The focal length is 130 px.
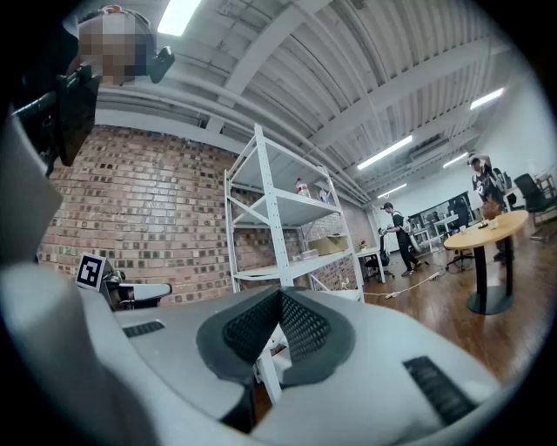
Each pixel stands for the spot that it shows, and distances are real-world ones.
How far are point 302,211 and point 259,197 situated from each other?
24.77 inches

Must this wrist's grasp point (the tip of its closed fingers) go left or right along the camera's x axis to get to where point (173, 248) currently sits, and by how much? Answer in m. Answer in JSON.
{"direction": "left", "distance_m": 0.746}

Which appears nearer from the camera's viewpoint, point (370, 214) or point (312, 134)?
point (312, 134)

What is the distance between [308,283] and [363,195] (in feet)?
14.33

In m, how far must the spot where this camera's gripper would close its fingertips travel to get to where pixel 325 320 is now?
0.06

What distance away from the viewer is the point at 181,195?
3.008 feet

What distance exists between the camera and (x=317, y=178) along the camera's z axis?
1446 mm

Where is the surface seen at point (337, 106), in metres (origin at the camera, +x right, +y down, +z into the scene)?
(0.888, -1.749, 1.566)

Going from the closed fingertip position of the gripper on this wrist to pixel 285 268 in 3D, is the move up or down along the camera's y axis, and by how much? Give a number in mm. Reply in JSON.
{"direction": "down", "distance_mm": 165}

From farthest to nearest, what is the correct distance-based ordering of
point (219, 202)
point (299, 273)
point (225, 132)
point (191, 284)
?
point (225, 132) → point (219, 202) → point (191, 284) → point (299, 273)

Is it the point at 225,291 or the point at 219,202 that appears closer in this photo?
the point at 225,291

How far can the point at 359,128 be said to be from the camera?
6.504 feet

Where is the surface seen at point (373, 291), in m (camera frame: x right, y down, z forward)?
(1.826, 1.401, 2.046)

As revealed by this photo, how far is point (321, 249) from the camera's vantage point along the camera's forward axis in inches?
39.09

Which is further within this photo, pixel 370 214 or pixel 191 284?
pixel 370 214

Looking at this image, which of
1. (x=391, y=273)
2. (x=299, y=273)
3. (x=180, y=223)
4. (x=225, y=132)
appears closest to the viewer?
(x=299, y=273)

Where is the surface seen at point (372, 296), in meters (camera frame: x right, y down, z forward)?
(1.645, 1.367, 1.839)

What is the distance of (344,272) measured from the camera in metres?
2.25

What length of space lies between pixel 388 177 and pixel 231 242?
5036 mm

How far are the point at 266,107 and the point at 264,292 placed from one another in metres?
2.11

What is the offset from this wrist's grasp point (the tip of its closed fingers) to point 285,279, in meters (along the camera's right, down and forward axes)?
(0.033, 0.207, 0.436)

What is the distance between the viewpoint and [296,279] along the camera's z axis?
1429 millimetres

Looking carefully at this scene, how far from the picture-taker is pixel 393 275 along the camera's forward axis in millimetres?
2328

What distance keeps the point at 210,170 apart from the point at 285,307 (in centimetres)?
139.7

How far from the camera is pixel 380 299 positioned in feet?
5.38

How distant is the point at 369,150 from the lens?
2.61 metres

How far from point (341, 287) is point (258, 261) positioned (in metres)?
1.69
